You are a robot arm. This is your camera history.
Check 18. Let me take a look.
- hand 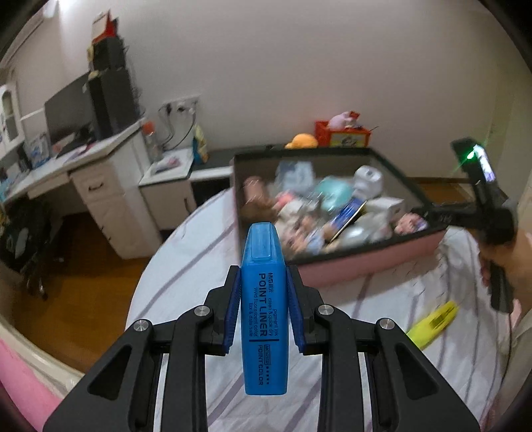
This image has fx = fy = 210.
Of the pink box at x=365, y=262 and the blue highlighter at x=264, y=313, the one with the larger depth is the pink box.
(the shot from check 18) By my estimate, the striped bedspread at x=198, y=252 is 24.6 cm from the camera.
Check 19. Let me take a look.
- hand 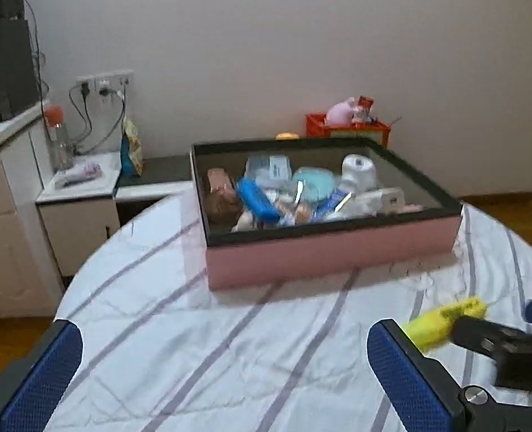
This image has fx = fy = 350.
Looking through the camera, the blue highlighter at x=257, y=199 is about 33.6 cm away.
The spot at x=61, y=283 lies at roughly 117.6 cm from the camera.
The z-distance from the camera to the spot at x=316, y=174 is 42.0 cm.
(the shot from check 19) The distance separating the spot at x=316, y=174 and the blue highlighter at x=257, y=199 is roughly 11.5 cm.
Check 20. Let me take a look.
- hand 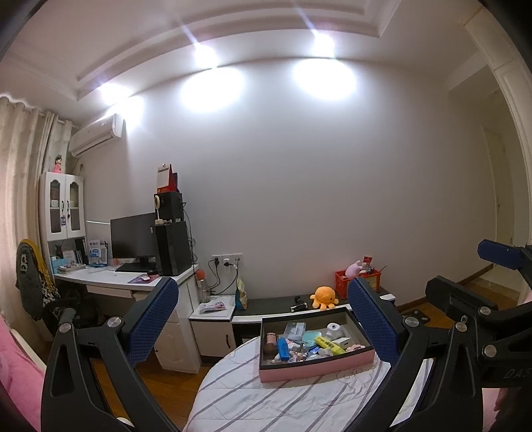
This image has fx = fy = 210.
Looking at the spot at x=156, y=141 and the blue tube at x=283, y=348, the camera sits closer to the blue tube at x=283, y=348.
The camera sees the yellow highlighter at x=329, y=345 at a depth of 42.2 cm.
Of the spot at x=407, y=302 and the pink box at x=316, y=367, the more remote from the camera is the spot at x=407, y=302.
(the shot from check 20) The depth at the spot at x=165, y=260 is 126.5 cm.
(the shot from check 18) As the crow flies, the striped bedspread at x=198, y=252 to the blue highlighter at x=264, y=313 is 17.1 cm.
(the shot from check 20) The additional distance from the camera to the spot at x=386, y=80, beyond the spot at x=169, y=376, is 42.6 cm.
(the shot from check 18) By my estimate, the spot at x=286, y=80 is 103.7 cm from the camera.
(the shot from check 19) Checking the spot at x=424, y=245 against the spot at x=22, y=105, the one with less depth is the spot at x=424, y=245.
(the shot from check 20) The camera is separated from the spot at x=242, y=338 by 122.0 cm.
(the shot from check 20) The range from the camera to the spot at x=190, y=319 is 121.8 cm.
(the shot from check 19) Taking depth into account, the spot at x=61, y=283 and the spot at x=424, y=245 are 130.1 cm apart.
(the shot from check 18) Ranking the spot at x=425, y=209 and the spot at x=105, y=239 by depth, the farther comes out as the spot at x=105, y=239.
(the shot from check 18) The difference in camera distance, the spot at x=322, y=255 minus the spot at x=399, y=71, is -79.3 cm.
